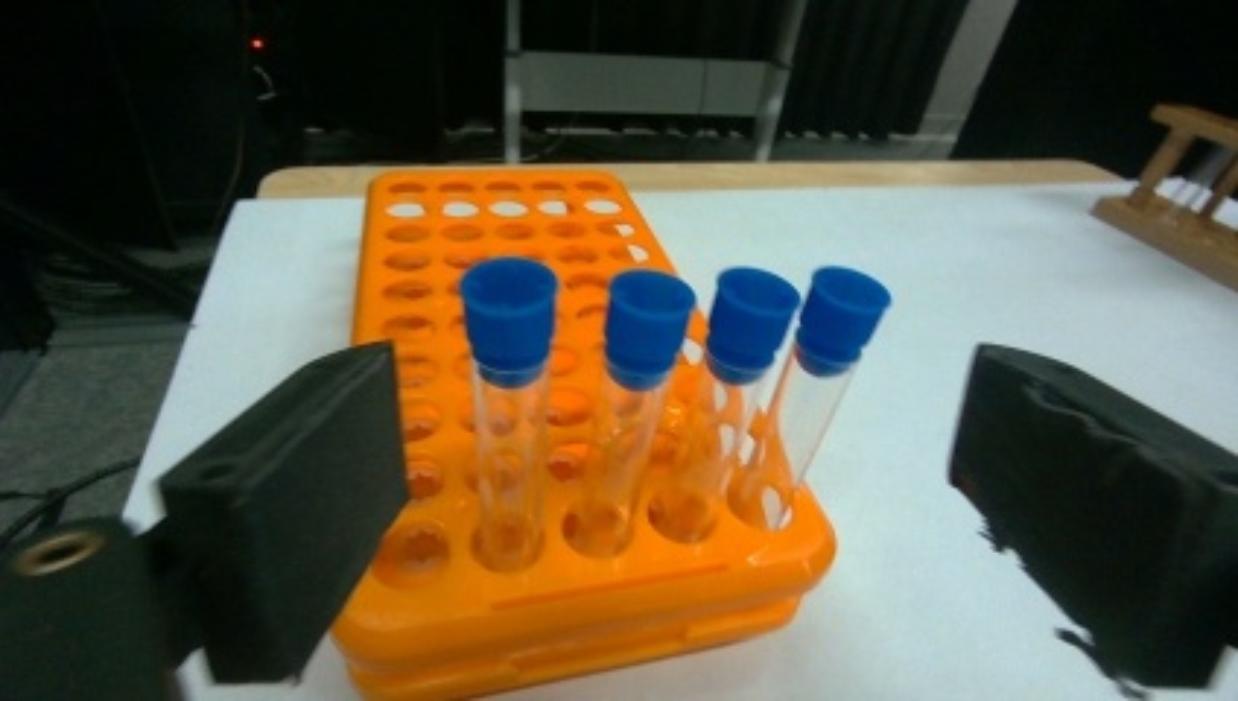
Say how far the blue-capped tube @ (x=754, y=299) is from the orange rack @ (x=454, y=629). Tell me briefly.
Looks like 3.8 inches.
